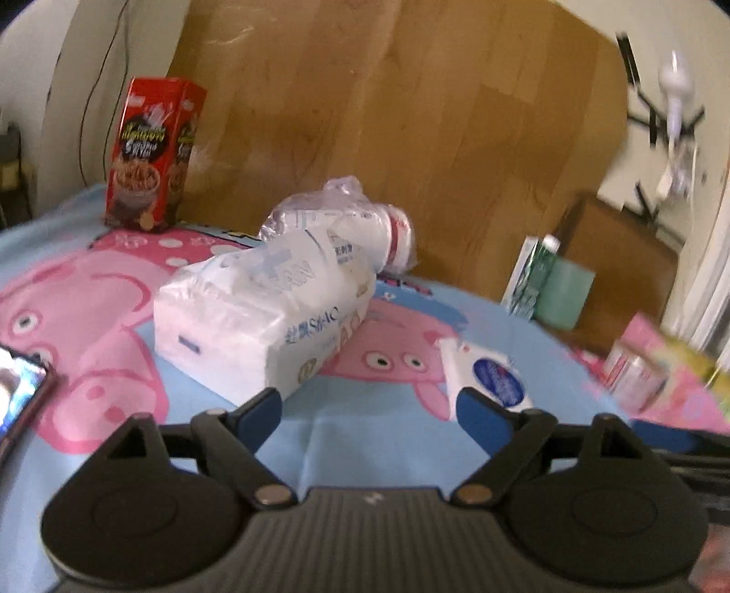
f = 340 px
Of the bagged roll at <365, 228> and the big tissue pack at <260, 315>, the one nearer the lens is the big tissue pack.
Of the small tissue pack at <490, 378> and the stiff red box at <150, 154>, the one nearer the lens is the small tissue pack.
Of pixel <476, 551> and pixel <609, 67>, the one nearer the lens is pixel <476, 551>.
